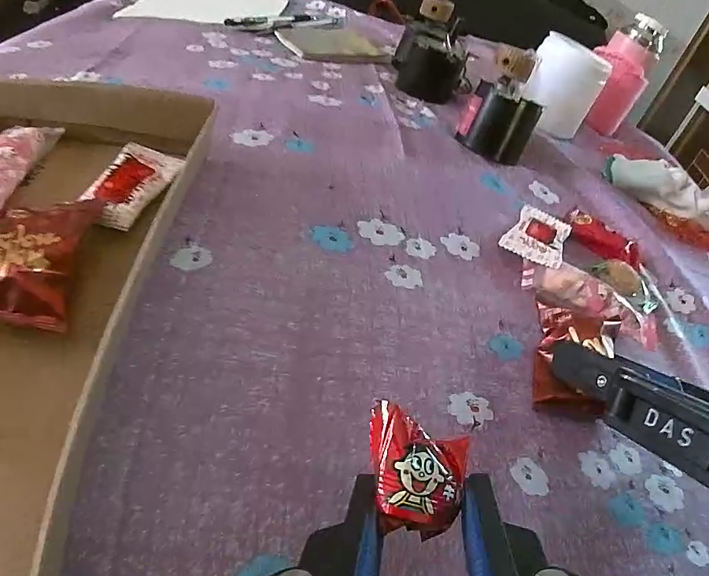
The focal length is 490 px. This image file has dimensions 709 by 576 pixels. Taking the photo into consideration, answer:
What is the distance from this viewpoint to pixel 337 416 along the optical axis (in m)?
0.18

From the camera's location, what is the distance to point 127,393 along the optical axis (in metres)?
0.16

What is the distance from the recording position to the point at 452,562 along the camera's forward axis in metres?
0.14

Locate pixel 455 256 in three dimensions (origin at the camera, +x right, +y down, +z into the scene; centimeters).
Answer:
(5.6, -1.8, 27.0)

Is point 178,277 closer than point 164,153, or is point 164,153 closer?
point 178,277

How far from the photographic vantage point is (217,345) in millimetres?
186

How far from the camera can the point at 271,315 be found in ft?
0.67

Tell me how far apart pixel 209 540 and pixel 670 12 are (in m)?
2.11

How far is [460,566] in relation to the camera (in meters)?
0.14

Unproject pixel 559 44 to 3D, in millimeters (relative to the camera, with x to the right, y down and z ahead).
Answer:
(203, -268, 438)

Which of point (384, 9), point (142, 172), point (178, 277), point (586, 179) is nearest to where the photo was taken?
point (178, 277)

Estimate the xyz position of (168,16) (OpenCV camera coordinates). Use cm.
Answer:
(-21.7, -31.3, 46.3)

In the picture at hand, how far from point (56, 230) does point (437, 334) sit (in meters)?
0.18

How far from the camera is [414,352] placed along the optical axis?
0.690 ft

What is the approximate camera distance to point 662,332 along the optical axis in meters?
0.28

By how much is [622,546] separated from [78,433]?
0.680 feet

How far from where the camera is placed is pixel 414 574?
0.14 metres

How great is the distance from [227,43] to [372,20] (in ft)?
0.84

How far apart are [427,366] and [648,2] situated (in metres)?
1.94

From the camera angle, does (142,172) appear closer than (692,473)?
No

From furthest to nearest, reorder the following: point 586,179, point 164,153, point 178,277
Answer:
1. point 586,179
2. point 164,153
3. point 178,277

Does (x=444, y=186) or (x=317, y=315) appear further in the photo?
(x=444, y=186)

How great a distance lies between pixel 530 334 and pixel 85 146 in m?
0.28
